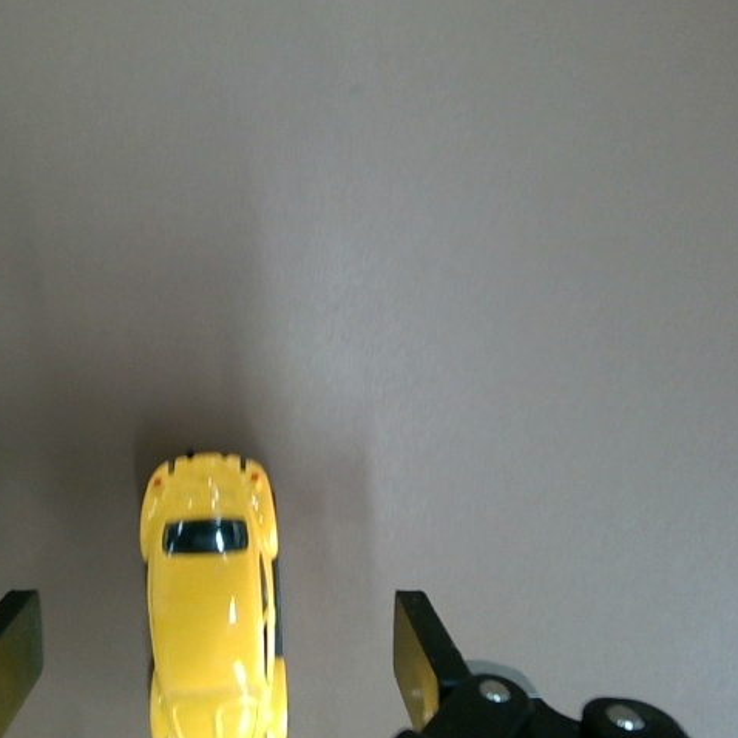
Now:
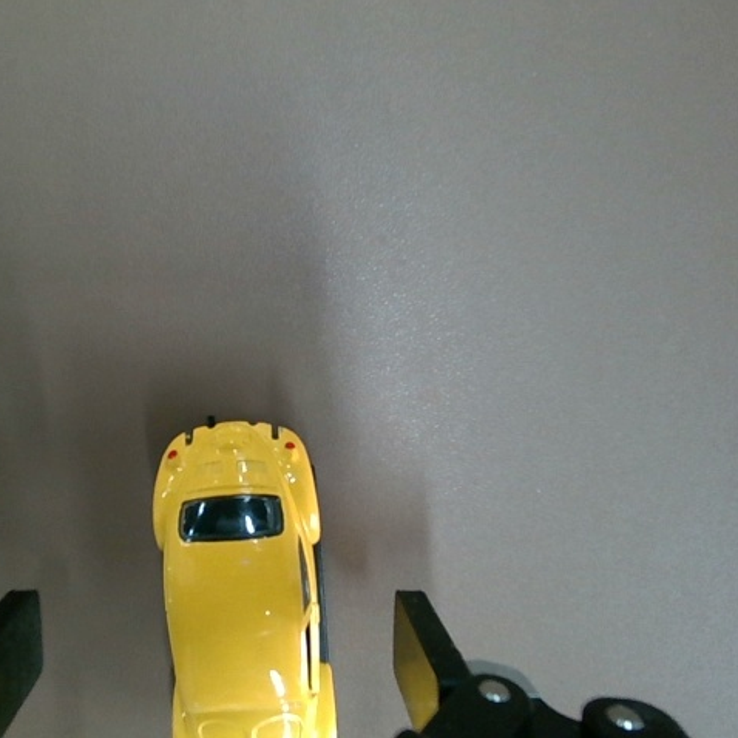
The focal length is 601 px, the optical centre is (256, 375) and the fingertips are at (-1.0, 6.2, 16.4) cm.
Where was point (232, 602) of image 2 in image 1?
[204, 606]
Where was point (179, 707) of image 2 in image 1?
[157, 692]
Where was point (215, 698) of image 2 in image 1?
[187, 685]
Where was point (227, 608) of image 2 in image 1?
[200, 611]
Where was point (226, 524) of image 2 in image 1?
[200, 541]
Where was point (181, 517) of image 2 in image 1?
[164, 536]
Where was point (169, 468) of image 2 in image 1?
[154, 494]
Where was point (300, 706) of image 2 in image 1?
[257, 691]
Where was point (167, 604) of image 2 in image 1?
[150, 607]
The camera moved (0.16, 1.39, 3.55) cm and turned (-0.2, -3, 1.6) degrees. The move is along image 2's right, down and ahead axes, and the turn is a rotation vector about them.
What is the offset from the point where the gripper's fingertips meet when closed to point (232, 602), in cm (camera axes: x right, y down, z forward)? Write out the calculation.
Same point in image 1: (204, 606)
Lens distortion: small
With the camera's turn undone = (204, 606) rotated by (0.2, 3, -1.6) degrees = (242, 604)
Parallax in x = 242 − 232 = 10 px
Pixels from centre = 242 − 256 = -14 px
Depth = (focal length × move right − pixels from centre × move ahead) ÷ parallax = (601 × 0.16 − (-14) × 3.55) ÷ 10 = (96.16 − (-49.7)) ÷ 10 = 145.86 ÷ 10 = 14.6 cm
Right of the camera = (x − centre x) × depth ÷ focal length = (232 − 256) × 14.6 ÷ 601 = -0.6 cm
Down from the camera = (y − centre y) × depth ÷ focal length = (602 − 375) × 14.6 ÷ 601 = 5.5 cm
From the fingertips = (right, down, depth) − fingertips = (-0.6, 5.5, 14.6) − (-1.0, 6.2, 16.4) = (0.4, -0.7, -1.8) cm
Between the fingers? yes
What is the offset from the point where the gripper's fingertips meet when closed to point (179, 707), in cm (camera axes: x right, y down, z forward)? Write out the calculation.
Same point in image 1: (157, 692)
Lens distortion: small
With the camera's turn undone = (157, 692) rotated by (0.2, 3, -1.6) degrees = (198, 689)
Parallax in x = 198 − 179 = 19 px
Pixels from centre = 198 − 256 = -58 px
Depth = (focal length × move right − pixels from centre × move ahead) ÷ parallax = (601 × 0.16 − (-58) × 3.55) ÷ 19 = (96.16 − (-205.9)) ÷ 19 = 302.06 ÷ 19 = 15.9 cm
Right of the camera = (x − centre x) × depth ÷ focal length = (179 − 256) × 15.9 ÷ 601 = -2.0 cm
Down from the camera = (y − centre y) × depth ÷ focal length = (707 − 375) × 15.9 ÷ 601 = 8.8 cm
From the fingertips = (right, down, depth) − fingertips = (-2.0, 8.8, 15.9) − (-1.0, 6.2, 16.4) = (-1.0, 2.6, -0.5) cm
Between the fingers? no
